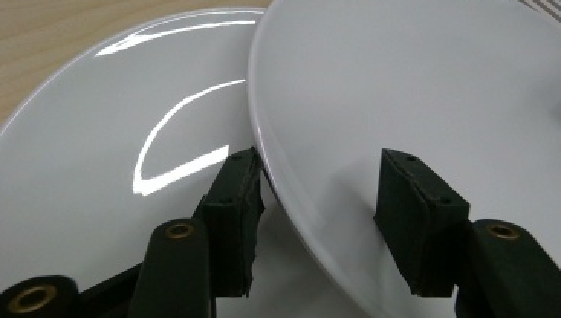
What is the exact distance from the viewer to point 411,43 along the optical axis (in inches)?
6.42

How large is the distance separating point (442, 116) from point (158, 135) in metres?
0.122

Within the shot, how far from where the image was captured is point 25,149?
104 mm

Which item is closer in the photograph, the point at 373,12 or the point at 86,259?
the point at 86,259

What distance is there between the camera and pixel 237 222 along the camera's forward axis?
0.071 metres

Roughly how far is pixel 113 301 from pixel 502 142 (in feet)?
0.534

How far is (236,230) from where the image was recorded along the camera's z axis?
2.81 inches

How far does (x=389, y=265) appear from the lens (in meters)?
0.089

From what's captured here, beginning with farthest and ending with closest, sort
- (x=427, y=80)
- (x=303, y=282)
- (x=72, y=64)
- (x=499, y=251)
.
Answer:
(x=427, y=80) > (x=72, y=64) > (x=303, y=282) > (x=499, y=251)

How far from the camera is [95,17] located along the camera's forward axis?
16.7 cm

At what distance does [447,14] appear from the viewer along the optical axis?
175 mm

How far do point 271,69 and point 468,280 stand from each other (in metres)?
0.080

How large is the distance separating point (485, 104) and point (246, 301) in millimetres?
146

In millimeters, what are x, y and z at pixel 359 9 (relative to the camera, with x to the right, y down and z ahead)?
(38, -72, 158)

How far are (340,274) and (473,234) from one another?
0.106 ft

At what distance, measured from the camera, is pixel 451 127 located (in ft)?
0.473

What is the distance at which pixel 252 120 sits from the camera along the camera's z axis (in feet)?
0.302

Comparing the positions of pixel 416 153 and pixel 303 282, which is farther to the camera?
pixel 416 153

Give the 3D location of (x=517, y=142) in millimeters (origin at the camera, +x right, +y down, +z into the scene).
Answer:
(112, -8, 151)

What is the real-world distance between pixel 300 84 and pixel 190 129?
5.2cm

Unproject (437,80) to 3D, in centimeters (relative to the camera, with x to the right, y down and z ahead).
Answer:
(7.7, -3.8, 15.9)

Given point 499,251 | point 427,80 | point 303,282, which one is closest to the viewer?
point 499,251

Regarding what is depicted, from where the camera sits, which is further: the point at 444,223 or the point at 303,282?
the point at 303,282
